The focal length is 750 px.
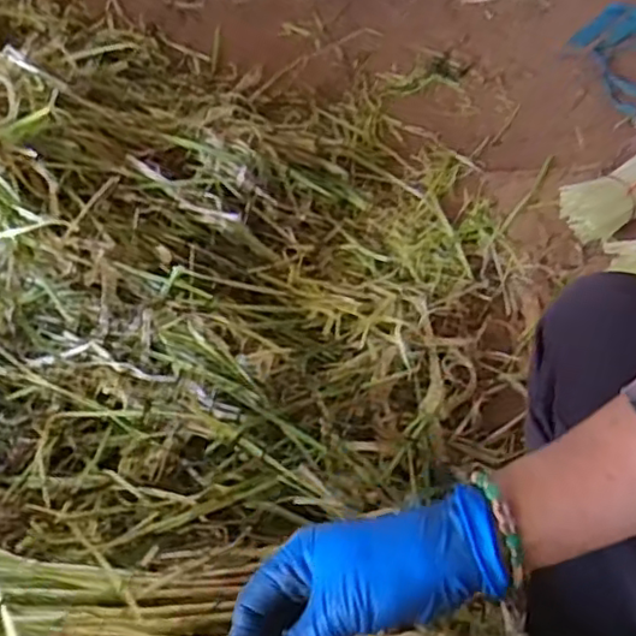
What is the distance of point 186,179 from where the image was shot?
973mm

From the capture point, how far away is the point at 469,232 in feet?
3.415

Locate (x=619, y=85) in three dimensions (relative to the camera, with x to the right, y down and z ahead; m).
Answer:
(0.496, -0.381, 1.199)

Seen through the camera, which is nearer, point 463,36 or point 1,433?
point 1,433

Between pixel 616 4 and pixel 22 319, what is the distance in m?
1.163

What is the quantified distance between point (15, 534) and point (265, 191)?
0.507 metres

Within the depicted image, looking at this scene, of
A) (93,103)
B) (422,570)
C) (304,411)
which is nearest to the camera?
(422,570)

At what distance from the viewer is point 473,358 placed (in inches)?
35.81

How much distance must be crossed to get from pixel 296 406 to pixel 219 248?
0.836ft

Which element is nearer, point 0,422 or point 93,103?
point 0,422

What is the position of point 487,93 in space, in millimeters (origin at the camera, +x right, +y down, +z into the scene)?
(282, -372, 1232)

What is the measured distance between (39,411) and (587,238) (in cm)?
72.5

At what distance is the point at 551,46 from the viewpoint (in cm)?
130.5

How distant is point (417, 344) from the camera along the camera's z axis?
910mm

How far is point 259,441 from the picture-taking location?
78.3cm

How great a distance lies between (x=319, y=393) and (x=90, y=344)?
0.902 ft

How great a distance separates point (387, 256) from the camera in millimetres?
1025

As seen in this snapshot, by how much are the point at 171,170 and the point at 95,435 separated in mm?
347

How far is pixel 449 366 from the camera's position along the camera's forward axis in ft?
2.965

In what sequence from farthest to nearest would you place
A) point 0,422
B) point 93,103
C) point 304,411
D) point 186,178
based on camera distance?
point 93,103
point 186,178
point 0,422
point 304,411

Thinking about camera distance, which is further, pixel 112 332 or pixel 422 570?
pixel 112 332

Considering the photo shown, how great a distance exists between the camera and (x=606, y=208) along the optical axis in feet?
3.231

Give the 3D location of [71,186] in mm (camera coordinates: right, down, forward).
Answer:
(-290, -155, 935)
